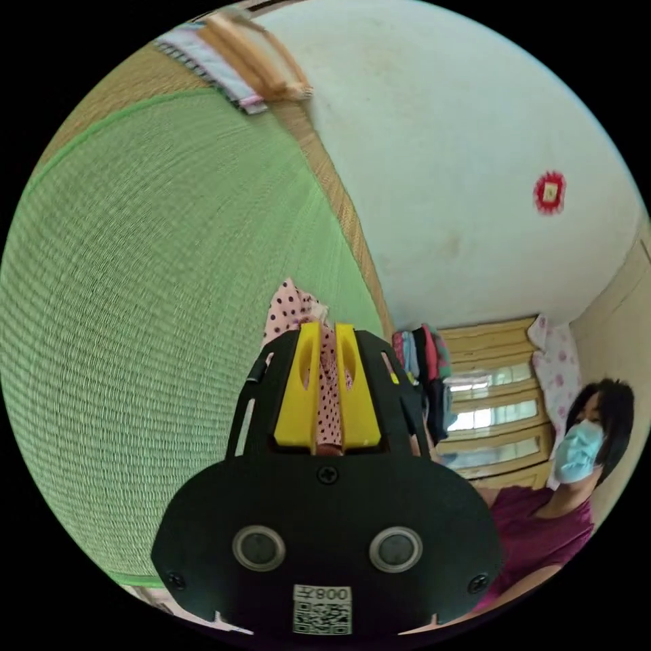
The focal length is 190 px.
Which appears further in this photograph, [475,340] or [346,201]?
[475,340]

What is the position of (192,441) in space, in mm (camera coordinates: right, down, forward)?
(-115, 93, 122)

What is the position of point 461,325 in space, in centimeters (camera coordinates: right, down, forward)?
(141.2, -6.7, 171.7)

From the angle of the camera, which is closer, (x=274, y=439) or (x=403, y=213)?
(x=274, y=439)

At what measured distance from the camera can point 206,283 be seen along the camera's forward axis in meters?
0.158

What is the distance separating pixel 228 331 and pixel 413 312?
1.643 meters

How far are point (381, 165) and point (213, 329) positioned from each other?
31.53 inches

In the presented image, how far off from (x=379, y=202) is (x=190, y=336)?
34.50 inches

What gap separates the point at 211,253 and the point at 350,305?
17.27 inches

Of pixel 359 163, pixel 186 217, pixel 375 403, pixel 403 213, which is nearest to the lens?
pixel 375 403

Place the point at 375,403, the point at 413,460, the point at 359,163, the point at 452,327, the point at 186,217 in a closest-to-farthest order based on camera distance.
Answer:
the point at 413,460
the point at 375,403
the point at 186,217
the point at 359,163
the point at 452,327

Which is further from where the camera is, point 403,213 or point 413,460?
point 403,213

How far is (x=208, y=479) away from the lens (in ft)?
0.139

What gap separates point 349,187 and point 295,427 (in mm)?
869

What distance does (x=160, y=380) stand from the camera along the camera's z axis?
4.32 inches

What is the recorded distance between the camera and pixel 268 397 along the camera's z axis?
0.246 ft

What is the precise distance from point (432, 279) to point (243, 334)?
1.308 m

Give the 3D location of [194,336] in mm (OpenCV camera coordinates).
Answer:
(-115, 4, 144)

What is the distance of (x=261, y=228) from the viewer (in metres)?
0.233

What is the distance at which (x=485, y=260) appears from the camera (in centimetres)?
89.7

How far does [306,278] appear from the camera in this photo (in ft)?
1.114

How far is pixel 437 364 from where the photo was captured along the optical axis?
4.222 feet

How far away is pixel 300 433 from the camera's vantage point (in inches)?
2.50
